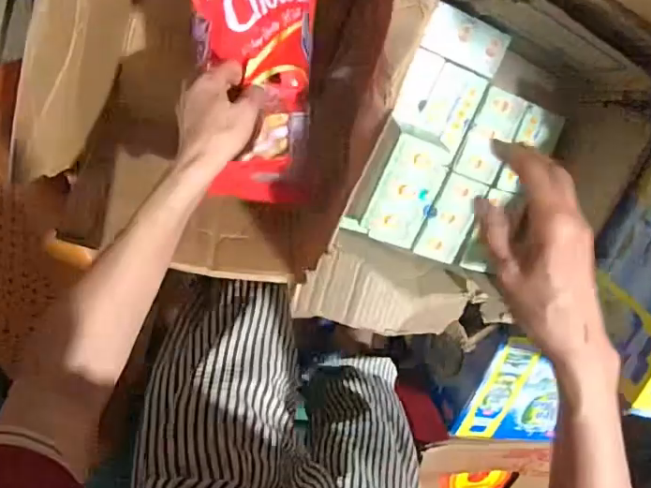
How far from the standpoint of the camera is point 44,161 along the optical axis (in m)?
0.570

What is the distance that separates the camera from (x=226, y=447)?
0.503m

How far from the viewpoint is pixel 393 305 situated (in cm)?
79.2

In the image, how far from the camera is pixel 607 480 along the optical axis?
29.9cm

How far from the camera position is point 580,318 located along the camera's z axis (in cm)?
31.3

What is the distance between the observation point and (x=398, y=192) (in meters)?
0.738

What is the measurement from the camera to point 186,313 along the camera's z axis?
0.604m

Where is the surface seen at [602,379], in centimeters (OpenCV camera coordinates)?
(16.1, 8.5, 30.9)

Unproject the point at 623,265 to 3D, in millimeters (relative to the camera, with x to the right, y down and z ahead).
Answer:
(383, 35, 678)

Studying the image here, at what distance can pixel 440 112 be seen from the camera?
2.550ft

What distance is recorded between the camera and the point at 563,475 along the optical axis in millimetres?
319
